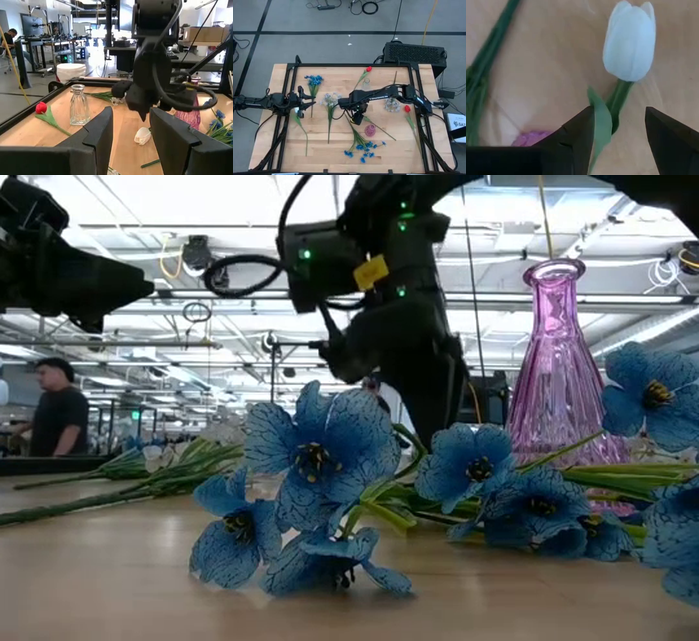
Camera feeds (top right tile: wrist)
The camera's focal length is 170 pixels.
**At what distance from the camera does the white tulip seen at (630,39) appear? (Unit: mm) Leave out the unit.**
80

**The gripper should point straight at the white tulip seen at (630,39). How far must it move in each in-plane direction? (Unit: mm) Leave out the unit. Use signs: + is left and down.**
-2, -48

